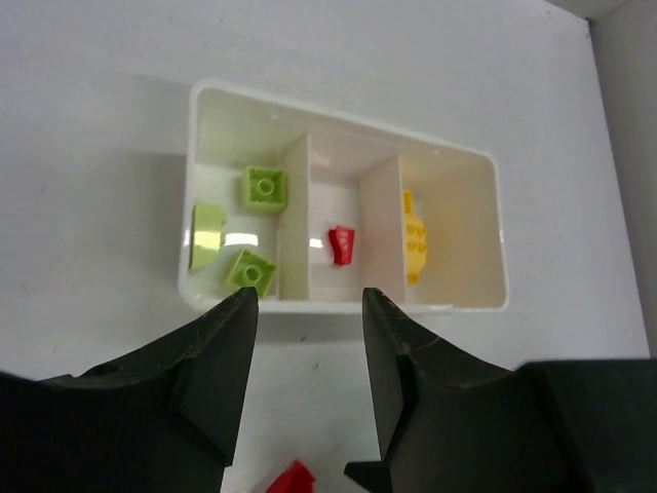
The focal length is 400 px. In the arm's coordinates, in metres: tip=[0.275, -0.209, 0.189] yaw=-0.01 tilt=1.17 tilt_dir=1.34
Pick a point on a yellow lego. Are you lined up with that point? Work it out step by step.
Yellow lego: pixel (414, 241)
Where the gripper would land, going straight down: (214, 322)
Error right in the picture ≈ 0.169 m
Error up in the picture ≈ 0.075 m
Picture right, in the arm's axes = (cos(yaw), sin(yaw)) = (cos(-0.01), sin(-0.01)) = (1.000, -0.010)
Picture up, in the arm's axes = (-sin(yaw), cos(yaw)) = (0.010, 1.000)
Move = error right · picture right + error up · picture up = 0.169 · (1.000, -0.010) + 0.075 · (0.010, 1.000) = (0.170, 0.073) m
Goal = tip + move = (0.275, -0.209) + (0.170, 0.073) = (0.445, -0.136) m
Length of the move = √(0.170² + 0.073²) = 0.185 m
Lined up (within 0.02 m)? 0.185 ≥ 0.02, so no
